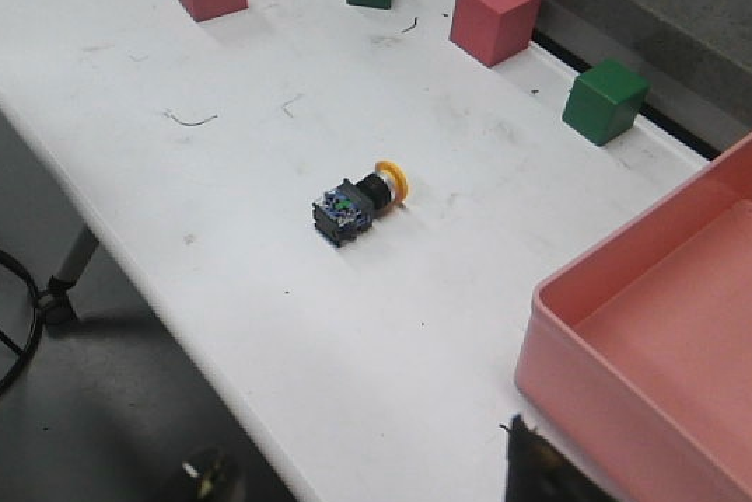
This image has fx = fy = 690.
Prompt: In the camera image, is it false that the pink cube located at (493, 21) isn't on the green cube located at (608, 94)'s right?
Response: No

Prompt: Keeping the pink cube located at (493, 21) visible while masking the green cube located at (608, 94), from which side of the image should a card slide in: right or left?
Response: Right

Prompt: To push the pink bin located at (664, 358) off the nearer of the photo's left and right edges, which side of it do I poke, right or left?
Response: Left

